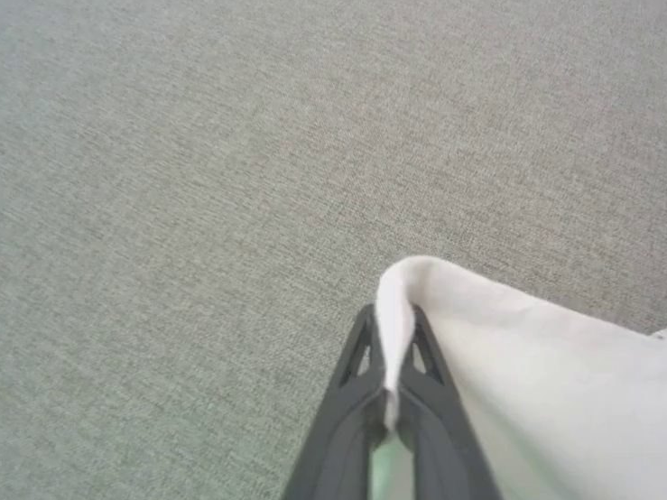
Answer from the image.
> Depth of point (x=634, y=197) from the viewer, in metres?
0.151 m
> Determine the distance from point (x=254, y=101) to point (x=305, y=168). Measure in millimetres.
41 mm
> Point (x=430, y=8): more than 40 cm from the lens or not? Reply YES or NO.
NO
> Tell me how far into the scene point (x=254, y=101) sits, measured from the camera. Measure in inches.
7.4 in
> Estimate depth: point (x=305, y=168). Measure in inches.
6.7 in
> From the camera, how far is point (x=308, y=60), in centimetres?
20.0 cm
